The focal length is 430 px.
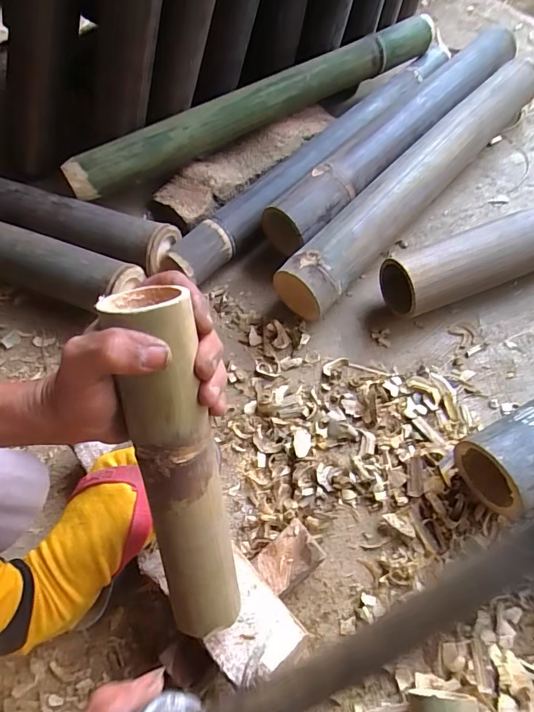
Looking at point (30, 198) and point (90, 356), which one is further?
point (30, 198)

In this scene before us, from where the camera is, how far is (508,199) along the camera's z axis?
2.044 feet

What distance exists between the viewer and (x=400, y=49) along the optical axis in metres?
0.662

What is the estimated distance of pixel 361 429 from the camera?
0.490 metres

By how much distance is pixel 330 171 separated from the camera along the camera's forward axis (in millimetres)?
575

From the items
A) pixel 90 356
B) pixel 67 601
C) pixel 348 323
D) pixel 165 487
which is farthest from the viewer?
pixel 348 323

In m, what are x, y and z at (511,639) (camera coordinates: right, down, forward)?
(0.219, 0.254, 0.388)

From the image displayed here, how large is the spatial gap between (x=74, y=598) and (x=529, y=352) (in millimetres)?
538

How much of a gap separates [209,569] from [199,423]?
0.357 ft

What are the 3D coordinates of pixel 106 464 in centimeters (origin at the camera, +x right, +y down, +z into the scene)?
(-14.5, 9.8, 39.2)

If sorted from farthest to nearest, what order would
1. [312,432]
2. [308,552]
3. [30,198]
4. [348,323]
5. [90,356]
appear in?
1. [30,198]
2. [348,323]
3. [312,432]
4. [308,552]
5. [90,356]

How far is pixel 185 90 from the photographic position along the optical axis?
2.355 ft

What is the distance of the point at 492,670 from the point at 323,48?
2.580ft

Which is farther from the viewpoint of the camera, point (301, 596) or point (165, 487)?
point (301, 596)

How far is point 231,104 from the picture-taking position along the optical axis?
0.628 metres

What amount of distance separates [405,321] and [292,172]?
260mm

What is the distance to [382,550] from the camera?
0.430 metres

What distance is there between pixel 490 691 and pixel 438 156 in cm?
58.7

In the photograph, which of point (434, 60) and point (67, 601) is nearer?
point (67, 601)

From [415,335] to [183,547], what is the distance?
0.385 metres

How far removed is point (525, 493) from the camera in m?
0.370

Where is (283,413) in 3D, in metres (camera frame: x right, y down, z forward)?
(0.019, 0.067, 0.502)

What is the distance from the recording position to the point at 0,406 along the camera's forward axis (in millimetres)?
254
